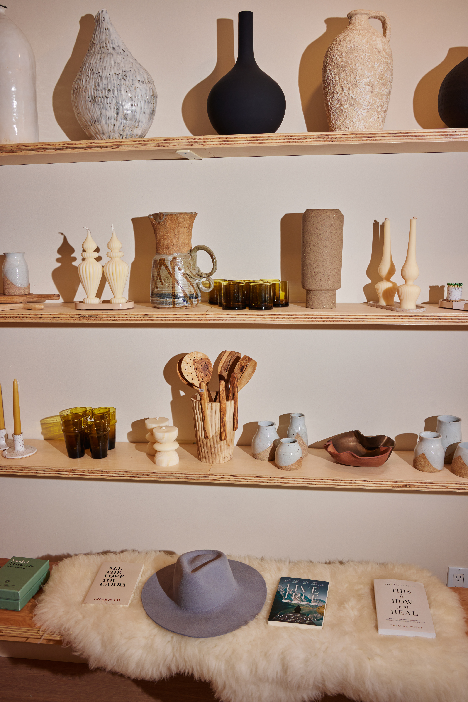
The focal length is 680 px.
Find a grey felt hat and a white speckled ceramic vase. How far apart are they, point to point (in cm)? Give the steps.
Grey felt hat: pixel (204, 594), depth ≈ 197.4 cm
White speckled ceramic vase: pixel (112, 88), depth ≈ 202.6 cm
Gap in the image plane ≈ 151.0 cm
Depth gap = 202.6 − 197.4 = 5.2 cm
Total distance = √(gap in the image plane² + depth gap²) = √(151.0² + 5.2²) = 151.1 cm
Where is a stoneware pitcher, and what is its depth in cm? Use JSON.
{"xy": [358, 74], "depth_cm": 194.4}
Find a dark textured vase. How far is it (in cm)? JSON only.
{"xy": [245, 92], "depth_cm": 198.5}
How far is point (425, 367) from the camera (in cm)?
225.3
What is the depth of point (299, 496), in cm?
235.9
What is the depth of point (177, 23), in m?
2.175
